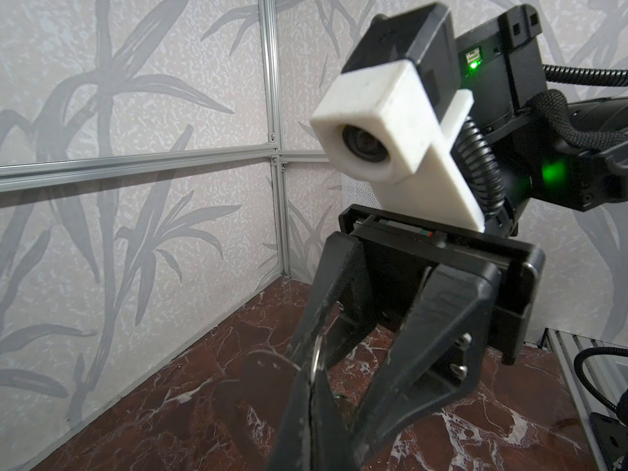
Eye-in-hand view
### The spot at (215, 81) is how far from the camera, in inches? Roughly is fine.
24 inches

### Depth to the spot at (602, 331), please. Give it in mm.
567 millimetres

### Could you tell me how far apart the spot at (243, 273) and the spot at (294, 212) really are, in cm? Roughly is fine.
24 centimetres

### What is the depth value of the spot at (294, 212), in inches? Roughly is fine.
34 inches

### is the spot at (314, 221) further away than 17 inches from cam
yep

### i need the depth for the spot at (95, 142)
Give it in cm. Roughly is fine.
44 centimetres

